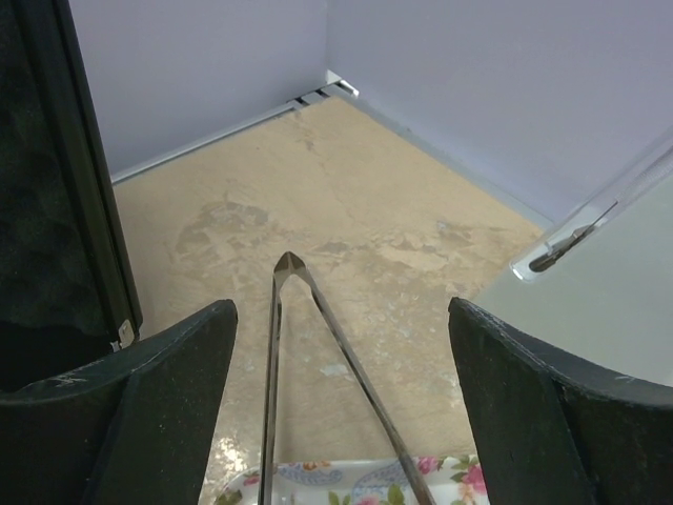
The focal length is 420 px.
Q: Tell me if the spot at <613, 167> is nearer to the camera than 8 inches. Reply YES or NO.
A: NO.
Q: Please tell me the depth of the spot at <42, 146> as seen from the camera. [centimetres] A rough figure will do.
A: 16 centimetres.
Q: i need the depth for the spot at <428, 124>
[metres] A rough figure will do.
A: 0.43 metres.
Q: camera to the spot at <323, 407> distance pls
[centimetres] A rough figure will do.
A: 24 centimetres.
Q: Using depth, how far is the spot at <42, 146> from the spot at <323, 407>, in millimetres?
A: 185 millimetres.
